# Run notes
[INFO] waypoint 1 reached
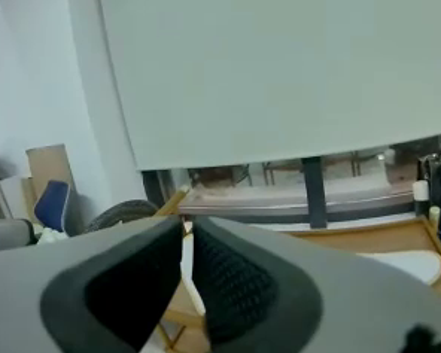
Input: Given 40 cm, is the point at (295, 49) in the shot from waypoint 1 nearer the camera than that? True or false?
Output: false
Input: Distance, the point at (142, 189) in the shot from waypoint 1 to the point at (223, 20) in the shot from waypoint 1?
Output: around 104.4 cm
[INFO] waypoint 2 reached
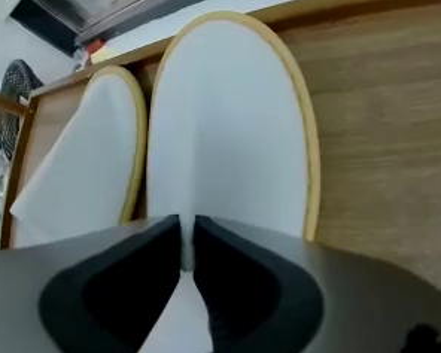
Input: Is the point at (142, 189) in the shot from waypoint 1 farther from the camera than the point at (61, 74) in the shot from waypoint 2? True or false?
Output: true
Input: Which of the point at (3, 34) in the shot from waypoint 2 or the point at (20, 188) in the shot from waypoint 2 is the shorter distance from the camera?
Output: the point at (20, 188) in the shot from waypoint 2
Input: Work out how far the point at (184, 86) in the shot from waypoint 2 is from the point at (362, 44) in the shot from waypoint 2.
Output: around 11.4 cm
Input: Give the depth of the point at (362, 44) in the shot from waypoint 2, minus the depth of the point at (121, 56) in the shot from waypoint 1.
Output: -91.3 cm
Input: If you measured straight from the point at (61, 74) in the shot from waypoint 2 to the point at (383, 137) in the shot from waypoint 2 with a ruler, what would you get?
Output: around 112.3 cm
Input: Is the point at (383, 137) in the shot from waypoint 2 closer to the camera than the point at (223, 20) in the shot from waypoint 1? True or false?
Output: true
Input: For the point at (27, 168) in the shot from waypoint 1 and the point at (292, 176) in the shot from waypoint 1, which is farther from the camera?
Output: the point at (27, 168) in the shot from waypoint 1
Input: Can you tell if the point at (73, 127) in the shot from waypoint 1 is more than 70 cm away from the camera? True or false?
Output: true
